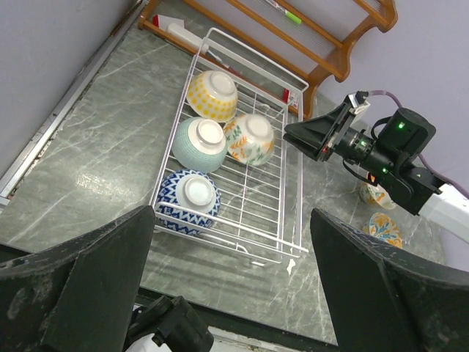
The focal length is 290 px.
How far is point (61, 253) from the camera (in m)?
0.083
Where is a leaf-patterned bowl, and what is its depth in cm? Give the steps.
Position in the image: (250, 135)
Opposite edges: (249, 114), (249, 164)
Size in the image = 164 − 114 = 50 px
Real size ≈ 10.2 cm
Distance = focal length × real size / size in the image = 290 × 10.2 / 50 = 59.2 cm
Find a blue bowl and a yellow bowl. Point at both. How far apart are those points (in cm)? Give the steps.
Blue bowl: pixel (199, 143), depth ≈ 50.3 cm
Yellow bowl: pixel (212, 93), depth ≈ 56.5 cm
Difference in the image plane ≈ 10.8 cm
Depth difference = 56.5 − 50.3 = 6.2 cm
Total distance = √(difference in the image plane² + depth difference²) = √(10.8² + 6.2²) = 12.5 cm
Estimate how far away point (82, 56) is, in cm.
53.5
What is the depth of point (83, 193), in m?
0.467
